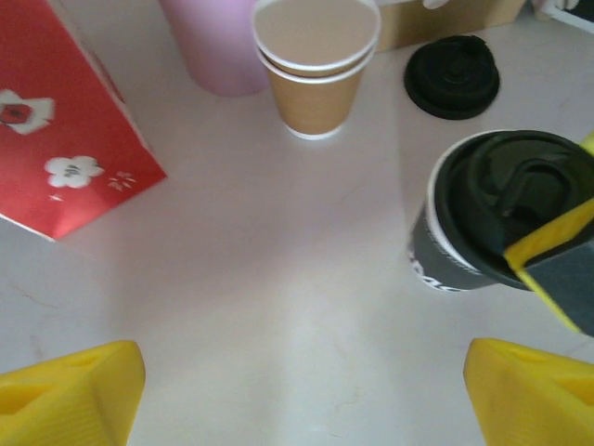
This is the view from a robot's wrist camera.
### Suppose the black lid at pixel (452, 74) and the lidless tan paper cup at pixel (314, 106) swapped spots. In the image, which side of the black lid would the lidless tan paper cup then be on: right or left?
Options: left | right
right

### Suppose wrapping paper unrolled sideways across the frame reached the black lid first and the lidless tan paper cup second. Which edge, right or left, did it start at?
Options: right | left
right

